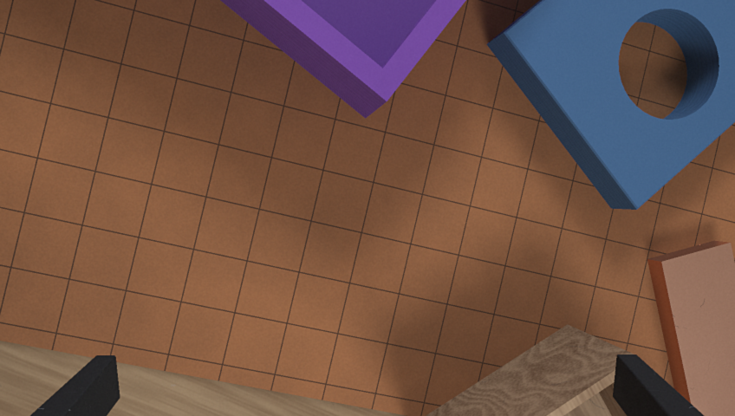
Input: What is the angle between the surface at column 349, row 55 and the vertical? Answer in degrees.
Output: 90 degrees
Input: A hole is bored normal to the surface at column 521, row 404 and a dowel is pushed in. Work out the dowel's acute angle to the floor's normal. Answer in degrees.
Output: 90 degrees
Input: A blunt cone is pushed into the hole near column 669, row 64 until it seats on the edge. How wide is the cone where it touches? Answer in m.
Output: 0.037 meters
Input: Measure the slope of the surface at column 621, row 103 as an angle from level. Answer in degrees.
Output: 0 degrees
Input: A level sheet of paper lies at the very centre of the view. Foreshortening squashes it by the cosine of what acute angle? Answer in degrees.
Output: 9 degrees
